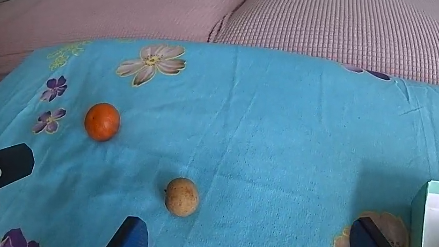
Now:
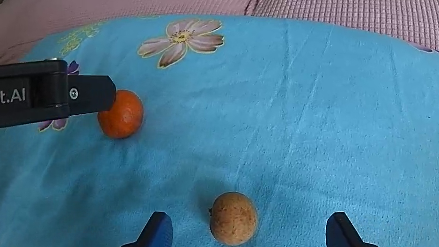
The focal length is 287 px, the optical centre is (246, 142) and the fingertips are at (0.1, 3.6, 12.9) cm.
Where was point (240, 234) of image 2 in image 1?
[185, 206]
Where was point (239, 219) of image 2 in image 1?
[184, 195]
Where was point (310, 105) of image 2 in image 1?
[246, 117]
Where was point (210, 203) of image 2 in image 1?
[166, 185]
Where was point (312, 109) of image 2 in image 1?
[247, 120]
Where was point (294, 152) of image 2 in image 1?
[230, 151]
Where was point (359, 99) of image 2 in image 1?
[286, 112]
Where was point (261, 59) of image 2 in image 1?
[213, 80]
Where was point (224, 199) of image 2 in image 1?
[175, 182]
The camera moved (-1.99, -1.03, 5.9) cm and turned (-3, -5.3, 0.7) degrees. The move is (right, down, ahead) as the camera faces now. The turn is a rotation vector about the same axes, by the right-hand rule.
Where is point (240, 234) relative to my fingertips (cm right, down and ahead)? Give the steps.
Same point in image 1: (185, 206)
Lens distortion: small
With the camera's turn undone = (185, 206) rotated by (3, 5.3, -0.7) degrees = (213, 190)
Disparity in y = 190 − 234 = -44 px
Pixels from centre = 190 − 142 = 48 px
Depth = (focal length × move down − pixels from centre × move ahead) / disparity = (287 × (-1.03) − 48 × 5.9) / (-44) = (-295.61 − 283.2) / (-44) = -578.81 / (-44) = 13.2 cm
Right of the camera ≈ -0.3 cm
Down from the camera ≈ 4.4 cm
From the fingertips = (right, down, depth) − fingertips = (-0.3, 4.4, 13.2) − (0.1, 3.6, 12.9) = (-0.4, 0.8, 0.3) cm
If I closed now, would that point be between the fingertips? yes
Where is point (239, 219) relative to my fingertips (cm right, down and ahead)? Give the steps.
Same point in image 1: (184, 195)
Lens distortion: small
With the camera's turn undone = (184, 195) rotated by (3, 5.3, -0.7) degrees = (212, 179)
Disparity in y = 179 − 219 = -40 px
Pixels from centre = 179 − 142 = 37 px
Depth = (focal length × move down − pixels from centre × move ahead) / disparity = (287 × (-1.03) − 37 × 5.9) / (-40) = (-295.61 − 218.3) / (-40) = -513.91 / (-40) = 12.8 cm
Right of the camera = (x − centre x) × depth / focal length = (239 − 246) × 12.8 / 287 = -0.3 cm
Down from the camera = (y − centre y) × depth / focal length = (219 − 142) × 12.8 / 287 = 3.4 cm
From the fingertips = (right, down, depth) − fingertips = (-0.3, 3.4, 12.8) − (0.1, 3.6, 12.9) = (-0.4, -0.2, -0.1) cm
If I closed now, would that point be between the fingertips? yes
